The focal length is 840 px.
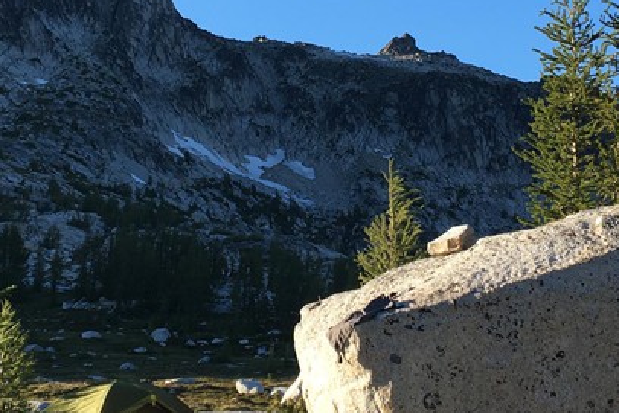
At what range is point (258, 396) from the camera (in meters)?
32.3

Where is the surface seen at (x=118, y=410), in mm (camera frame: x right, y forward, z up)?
(-3660, 16391, -3956)

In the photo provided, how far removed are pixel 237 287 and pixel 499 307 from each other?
62.4 m

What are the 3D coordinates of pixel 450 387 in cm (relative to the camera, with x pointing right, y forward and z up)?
(185, 1082, -238)

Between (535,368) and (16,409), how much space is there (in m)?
14.9

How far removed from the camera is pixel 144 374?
140 feet

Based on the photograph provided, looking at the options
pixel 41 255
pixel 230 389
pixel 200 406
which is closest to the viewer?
pixel 200 406

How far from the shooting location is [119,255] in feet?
240

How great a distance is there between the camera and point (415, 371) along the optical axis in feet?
35.5

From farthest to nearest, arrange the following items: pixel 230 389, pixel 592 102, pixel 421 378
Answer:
pixel 230 389, pixel 592 102, pixel 421 378

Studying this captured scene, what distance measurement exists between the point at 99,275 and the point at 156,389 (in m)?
56.4

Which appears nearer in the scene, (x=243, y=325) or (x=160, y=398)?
(x=160, y=398)

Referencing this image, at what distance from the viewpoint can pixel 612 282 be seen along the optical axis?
10.9 m

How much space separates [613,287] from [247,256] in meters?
67.7

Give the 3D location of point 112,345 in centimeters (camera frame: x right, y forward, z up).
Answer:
(-1239, 5400, -884)

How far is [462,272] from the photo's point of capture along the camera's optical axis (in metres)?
11.5

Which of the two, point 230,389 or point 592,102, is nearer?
point 592,102

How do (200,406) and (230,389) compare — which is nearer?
(200,406)

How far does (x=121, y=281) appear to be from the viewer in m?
70.5

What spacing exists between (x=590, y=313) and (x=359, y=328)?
309 centimetres

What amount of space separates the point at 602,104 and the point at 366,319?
1428 cm

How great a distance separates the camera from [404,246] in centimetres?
2590

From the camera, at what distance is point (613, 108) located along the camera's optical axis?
22.2 m
